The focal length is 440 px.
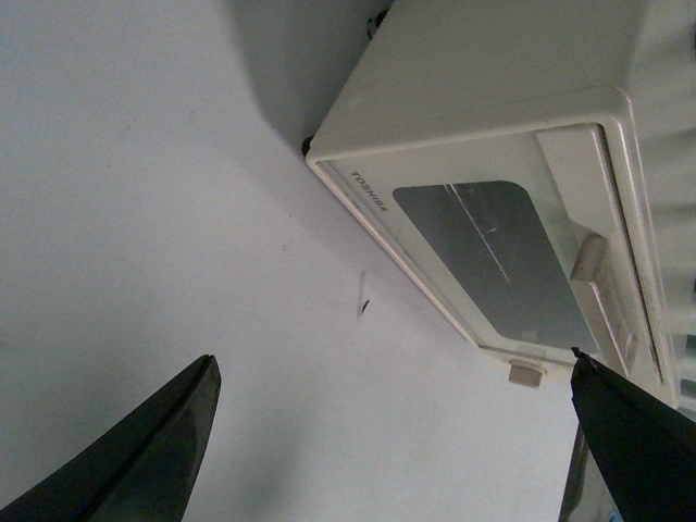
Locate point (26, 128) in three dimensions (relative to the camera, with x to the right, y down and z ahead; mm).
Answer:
(-145, -63, 195)

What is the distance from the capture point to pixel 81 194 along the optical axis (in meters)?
0.211

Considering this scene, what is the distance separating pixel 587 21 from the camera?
0.184 meters

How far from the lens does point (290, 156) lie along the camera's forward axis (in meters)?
0.306

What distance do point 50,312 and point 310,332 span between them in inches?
6.63

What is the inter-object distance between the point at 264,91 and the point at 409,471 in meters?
0.373

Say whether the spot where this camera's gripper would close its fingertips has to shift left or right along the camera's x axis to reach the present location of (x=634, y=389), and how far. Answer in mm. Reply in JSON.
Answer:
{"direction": "right", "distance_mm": 46}

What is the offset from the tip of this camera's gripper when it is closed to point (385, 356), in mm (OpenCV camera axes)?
(25, 59, 293)

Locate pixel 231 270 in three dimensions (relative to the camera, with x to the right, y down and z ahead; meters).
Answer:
(-0.074, 0.002, 0.274)

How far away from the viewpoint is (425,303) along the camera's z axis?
439 millimetres

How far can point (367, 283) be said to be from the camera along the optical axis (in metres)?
0.371

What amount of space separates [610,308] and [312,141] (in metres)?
0.204

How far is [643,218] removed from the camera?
8.09 inches

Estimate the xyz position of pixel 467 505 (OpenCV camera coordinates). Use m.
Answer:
(0.147, 0.294, 0.532)

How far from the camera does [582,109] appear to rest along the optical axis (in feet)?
0.544

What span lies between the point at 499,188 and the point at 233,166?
16.0 centimetres

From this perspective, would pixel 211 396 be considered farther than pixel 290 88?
No

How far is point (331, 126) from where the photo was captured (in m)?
0.279

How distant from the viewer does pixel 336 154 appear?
26.2 cm

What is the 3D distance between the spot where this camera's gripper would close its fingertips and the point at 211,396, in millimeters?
40

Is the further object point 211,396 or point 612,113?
point 612,113

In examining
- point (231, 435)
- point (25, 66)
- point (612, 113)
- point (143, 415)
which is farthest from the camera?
point (231, 435)

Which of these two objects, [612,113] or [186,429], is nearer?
[186,429]

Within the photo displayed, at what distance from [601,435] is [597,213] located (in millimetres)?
152

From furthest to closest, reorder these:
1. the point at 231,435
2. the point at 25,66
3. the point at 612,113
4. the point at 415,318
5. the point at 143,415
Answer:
the point at 415,318 > the point at 231,435 > the point at 25,66 > the point at 612,113 > the point at 143,415

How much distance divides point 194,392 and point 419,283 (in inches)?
12.02

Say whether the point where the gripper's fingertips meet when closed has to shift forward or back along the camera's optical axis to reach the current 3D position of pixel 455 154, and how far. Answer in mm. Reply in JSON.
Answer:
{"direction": "forward", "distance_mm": 118}
